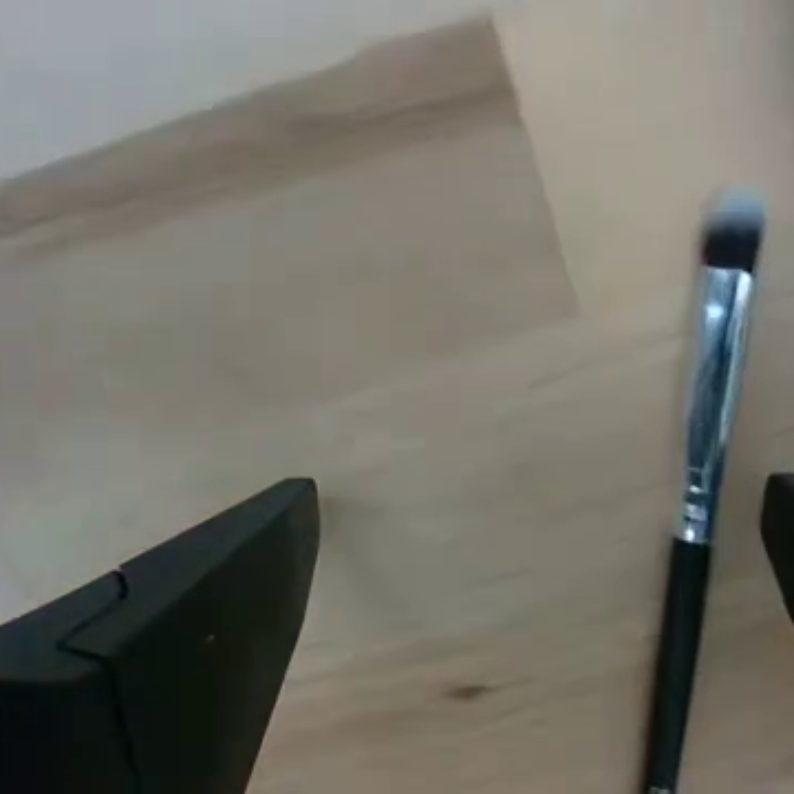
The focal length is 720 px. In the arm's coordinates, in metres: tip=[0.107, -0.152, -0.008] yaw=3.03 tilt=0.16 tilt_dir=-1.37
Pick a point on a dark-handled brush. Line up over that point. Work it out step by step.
Dark-handled brush: at (695, 519)
Going straight down, the gripper lands at: (559, 498)
Offset right in the image ≈ 0.023 m
Offset up in the image ≈ -0.004 m
Image right, in the arm's axes = (cos(yaw), sin(yaw)) = (cos(3.03), sin(3.03)) = (-0.994, 0.111)
Image up, in the arm's axes = (-sin(yaw), cos(yaw)) = (-0.111, -0.994)
Move = offset right · image right + offset up · image up = 0.023 · (-0.994, 0.111) + (-0.004) · (-0.111, -0.994) = (-0.022, 0.007) m
New position = tip + move = (0.107, -0.152) + (-0.022, 0.007) = (0.085, -0.145) m
Distance to move = √((-0.022)² + 0.007²) = 0.023 m
Lined up already (within 0.02 m)? 0.023 ≥ 0.02, so no
